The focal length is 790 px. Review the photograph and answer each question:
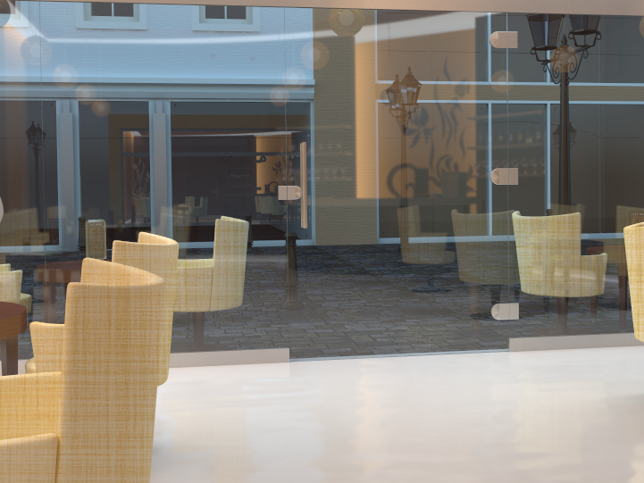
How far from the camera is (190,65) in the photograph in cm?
541

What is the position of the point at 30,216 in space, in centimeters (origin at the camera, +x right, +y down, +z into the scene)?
(-195, -17, 531)

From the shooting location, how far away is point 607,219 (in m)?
5.96

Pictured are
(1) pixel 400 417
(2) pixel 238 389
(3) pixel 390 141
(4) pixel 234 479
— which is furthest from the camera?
(3) pixel 390 141

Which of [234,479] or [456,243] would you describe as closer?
[234,479]

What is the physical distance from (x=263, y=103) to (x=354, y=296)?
1.52 metres

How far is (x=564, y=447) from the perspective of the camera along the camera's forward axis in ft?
12.2

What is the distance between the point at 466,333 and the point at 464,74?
1894mm

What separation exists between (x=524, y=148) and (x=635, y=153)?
2.91 ft

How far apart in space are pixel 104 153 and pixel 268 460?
2662 millimetres

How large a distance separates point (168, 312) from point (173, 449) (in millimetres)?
698

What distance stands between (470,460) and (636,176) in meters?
3.30

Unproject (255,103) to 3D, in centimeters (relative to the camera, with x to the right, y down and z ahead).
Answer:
(-46, -97, 549)

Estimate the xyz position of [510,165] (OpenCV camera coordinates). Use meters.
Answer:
(1.39, -0.56, 5.81)

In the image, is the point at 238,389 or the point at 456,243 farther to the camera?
the point at 456,243

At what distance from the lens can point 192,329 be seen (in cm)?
553

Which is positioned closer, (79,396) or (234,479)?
(79,396)

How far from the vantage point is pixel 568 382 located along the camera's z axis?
4.95m

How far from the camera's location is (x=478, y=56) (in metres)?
5.73

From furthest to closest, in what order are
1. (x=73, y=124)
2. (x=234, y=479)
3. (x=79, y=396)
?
(x=73, y=124) > (x=234, y=479) > (x=79, y=396)

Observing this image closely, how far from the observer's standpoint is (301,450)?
3739 mm

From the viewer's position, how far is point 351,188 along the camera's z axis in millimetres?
5640

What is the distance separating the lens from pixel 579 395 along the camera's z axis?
15.3ft
